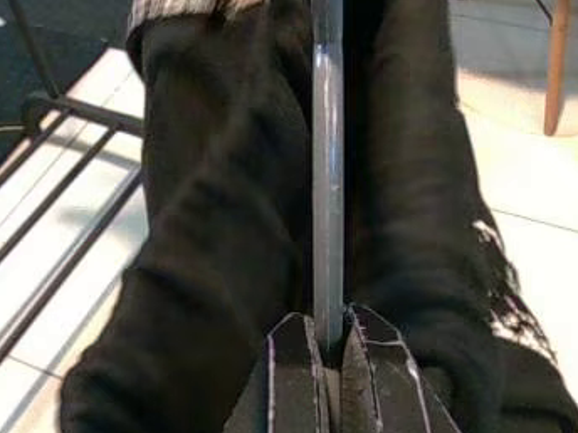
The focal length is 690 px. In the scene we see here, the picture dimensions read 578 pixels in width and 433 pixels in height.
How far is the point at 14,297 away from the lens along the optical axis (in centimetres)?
102.1

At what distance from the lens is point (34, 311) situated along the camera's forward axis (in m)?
0.978

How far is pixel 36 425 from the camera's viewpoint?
0.904 meters

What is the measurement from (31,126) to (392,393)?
4.086 ft

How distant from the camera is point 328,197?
4.07 inches

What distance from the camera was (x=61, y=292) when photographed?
3.400 feet

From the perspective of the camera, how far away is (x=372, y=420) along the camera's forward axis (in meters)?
0.076

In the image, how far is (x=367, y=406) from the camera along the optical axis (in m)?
0.079

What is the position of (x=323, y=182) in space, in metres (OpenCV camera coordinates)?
(0.005, -0.005, 0.104)

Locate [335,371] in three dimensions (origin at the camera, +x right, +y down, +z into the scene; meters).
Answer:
(0.007, 0.022, 0.096)

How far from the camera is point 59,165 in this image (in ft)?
3.925

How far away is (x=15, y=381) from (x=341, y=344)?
0.956 meters

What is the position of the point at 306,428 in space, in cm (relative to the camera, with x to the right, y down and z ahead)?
(0.2, 2.3, 7.4)

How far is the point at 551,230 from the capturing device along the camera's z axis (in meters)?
1.150
